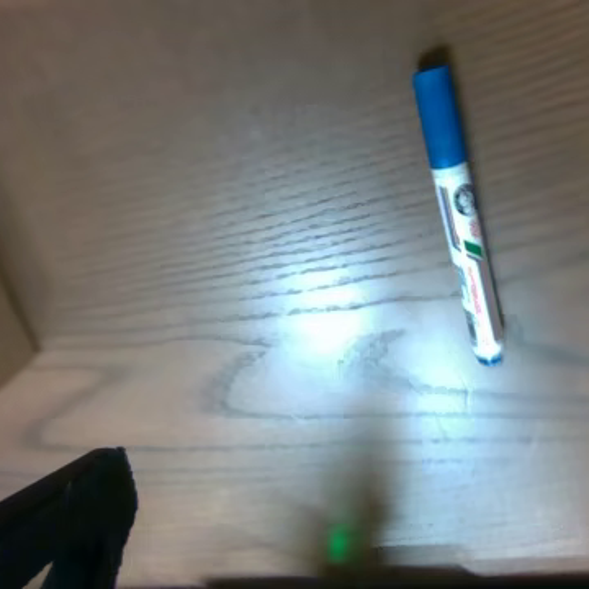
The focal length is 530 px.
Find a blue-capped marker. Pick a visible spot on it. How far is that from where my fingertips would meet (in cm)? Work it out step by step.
Where the fingertips would meet: pixel (363, 487), depth ≈ 9.5 cm
Blue-capped marker: pixel (432, 84), depth ≈ 20.1 cm
Ahead = object depth - fingertip depth = 20.1 - 9.5 = 10.6 cm
Right of the fingertips ≈ 2.6 cm
Down from the fingertips ≈ -11.4 cm
Total distance = √(ahead² + right² + down²) = √(10.6² + 2.6² + (-11.4)²) = 15.8 cm
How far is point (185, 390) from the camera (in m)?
0.308
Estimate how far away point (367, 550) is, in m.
0.353
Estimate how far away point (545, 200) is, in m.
0.229
